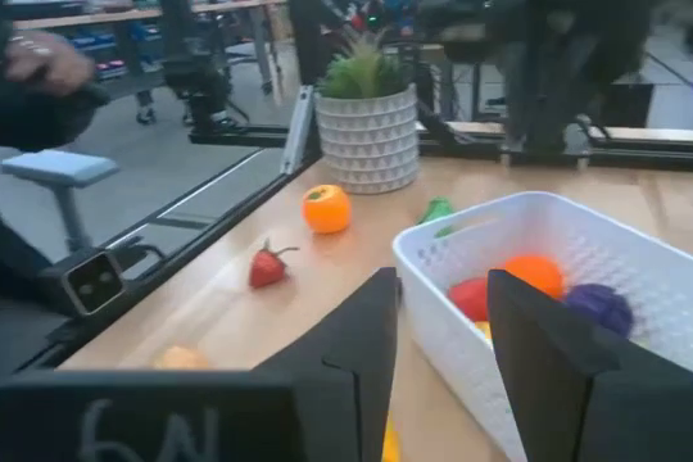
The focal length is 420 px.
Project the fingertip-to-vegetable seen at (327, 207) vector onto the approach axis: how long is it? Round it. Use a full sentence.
Depth-wise, along the approach, the vegetable seen at (327, 207) lies in front of the fingers by 0.33 metres.
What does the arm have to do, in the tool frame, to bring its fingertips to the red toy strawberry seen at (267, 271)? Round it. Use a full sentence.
In the tool frame, the offset from the fingertips to the red toy strawberry seen at (267, 271) is 0.13 metres to the left, 0.12 metres down and 0.25 metres forward.
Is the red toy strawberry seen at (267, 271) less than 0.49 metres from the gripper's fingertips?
yes
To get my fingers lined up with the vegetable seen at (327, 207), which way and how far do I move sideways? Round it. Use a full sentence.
Taken left-right from the claw, the vegetable seen at (327, 207) is located 0.09 metres to the left.
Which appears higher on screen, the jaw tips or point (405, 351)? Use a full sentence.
The jaw tips are higher in the image.
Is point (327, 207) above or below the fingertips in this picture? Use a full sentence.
Point (327, 207) appears above the fingertips in the picture.
